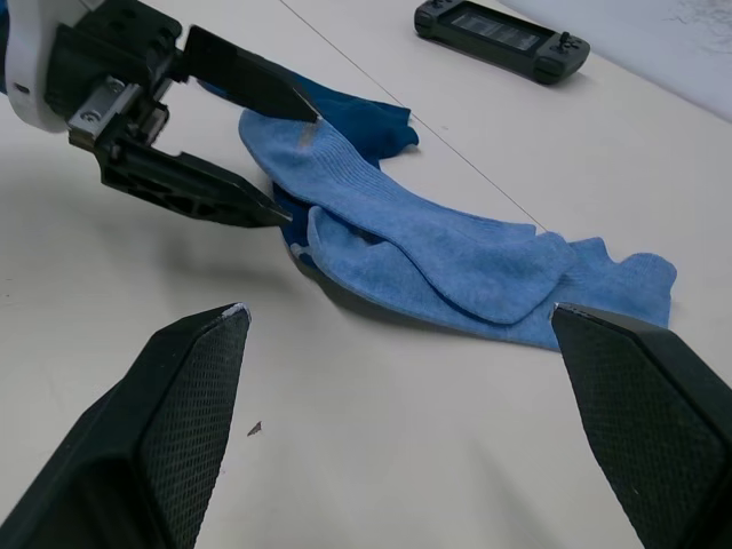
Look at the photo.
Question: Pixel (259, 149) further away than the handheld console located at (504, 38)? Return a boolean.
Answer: false

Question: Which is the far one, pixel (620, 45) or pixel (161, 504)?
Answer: pixel (620, 45)

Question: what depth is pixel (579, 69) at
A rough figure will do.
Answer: 586 mm

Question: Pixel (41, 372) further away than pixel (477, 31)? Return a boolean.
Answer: false

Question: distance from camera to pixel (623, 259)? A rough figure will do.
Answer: 304 mm

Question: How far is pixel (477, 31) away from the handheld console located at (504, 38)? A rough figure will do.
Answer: 34 mm

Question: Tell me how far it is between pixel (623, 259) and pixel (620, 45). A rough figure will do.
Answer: 477 mm

